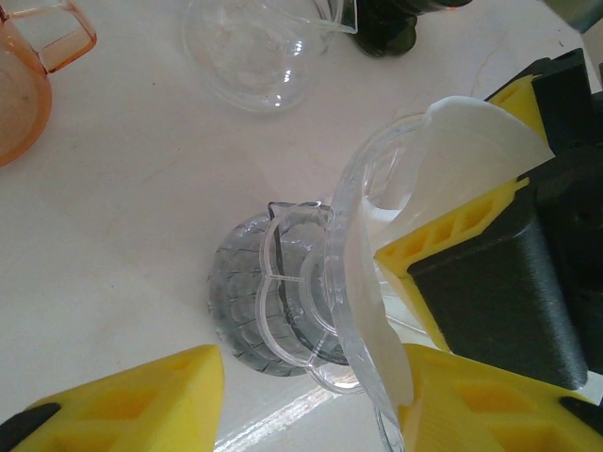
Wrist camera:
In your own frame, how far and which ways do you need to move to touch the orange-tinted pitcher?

left 16.8 cm, up 4.6 cm and forward 16.0 cm

